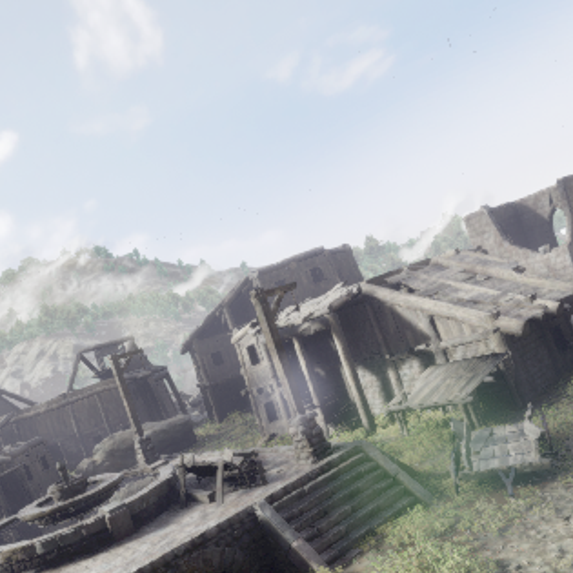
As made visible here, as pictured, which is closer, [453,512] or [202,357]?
[453,512]

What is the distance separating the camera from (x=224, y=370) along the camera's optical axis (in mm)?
39530

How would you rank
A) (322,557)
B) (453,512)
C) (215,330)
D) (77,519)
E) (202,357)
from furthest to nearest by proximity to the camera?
(215,330), (202,357), (77,519), (453,512), (322,557)

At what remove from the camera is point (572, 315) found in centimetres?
3197

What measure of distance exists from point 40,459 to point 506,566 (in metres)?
30.3

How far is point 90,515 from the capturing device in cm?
1473

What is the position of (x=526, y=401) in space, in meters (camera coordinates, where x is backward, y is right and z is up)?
(-20.36, 7.83, -4.00)

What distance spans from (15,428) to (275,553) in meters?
35.8

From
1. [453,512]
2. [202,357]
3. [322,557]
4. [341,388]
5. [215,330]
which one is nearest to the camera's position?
[322,557]

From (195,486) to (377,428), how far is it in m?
8.72

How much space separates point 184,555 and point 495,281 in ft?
59.7

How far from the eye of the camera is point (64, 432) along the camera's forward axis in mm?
41247

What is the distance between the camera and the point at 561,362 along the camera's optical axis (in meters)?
22.4

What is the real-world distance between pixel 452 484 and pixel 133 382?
109 feet

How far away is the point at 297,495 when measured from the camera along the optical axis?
43.9 feet

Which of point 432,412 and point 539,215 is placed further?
point 539,215

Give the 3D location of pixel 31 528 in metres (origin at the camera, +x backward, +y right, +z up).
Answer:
(-15.38, -7.40, -7.07)

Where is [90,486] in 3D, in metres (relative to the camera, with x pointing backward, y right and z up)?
(-16.73, -6.09, -6.24)

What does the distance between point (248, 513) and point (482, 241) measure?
33.9 meters

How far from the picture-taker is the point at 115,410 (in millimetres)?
41180

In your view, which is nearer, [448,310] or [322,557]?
[322,557]

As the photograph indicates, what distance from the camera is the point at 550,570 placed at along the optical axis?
9.75 meters

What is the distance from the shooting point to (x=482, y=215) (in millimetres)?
42023
